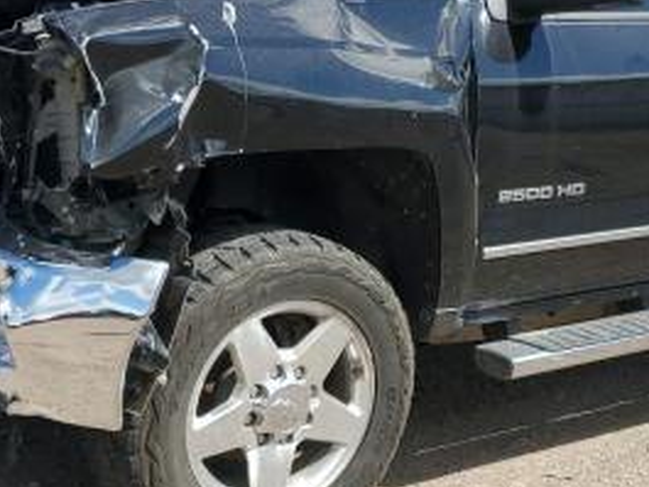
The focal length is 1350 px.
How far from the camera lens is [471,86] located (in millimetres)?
3754

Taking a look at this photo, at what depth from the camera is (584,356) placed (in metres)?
3.99

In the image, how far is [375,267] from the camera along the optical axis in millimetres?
3893

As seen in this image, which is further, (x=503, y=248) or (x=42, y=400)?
(x=503, y=248)

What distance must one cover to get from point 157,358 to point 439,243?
3.32 feet

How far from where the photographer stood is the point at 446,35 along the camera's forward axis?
146 inches

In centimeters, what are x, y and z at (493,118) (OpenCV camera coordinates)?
(48, -35, 381)

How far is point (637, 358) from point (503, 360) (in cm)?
206

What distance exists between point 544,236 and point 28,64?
1.64 metres

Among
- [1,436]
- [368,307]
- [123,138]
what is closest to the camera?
[123,138]

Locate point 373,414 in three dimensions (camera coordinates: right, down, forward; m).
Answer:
(0.13, 0.47, 3.67)

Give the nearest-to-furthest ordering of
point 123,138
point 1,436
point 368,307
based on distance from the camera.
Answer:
1. point 123,138
2. point 368,307
3. point 1,436

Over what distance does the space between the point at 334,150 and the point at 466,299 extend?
66cm

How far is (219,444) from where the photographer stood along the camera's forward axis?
3.41m

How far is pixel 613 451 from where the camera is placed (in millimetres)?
4579

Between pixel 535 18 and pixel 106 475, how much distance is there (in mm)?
1745

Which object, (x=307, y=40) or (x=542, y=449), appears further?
(x=542, y=449)

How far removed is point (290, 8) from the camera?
3463 mm

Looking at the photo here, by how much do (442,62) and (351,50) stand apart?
0.29 metres

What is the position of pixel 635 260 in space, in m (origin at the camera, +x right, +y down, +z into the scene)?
(1.02, 0.06, 4.38)

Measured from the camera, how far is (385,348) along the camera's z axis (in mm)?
3649

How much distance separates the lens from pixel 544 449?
4589 mm

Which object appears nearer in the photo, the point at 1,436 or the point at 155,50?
the point at 155,50
